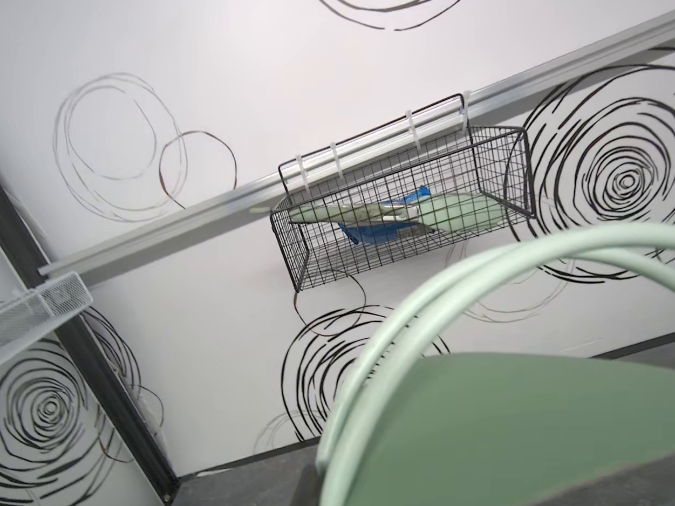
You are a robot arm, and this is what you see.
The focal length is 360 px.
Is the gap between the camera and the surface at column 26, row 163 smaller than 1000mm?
Yes.
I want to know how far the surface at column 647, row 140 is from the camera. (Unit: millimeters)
~532mm.
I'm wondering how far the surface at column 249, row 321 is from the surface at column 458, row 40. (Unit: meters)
~0.508m.
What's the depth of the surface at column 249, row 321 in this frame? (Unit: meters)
~0.627m.
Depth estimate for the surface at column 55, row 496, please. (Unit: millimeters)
~497mm.
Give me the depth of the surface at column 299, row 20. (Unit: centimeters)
~49.5cm.
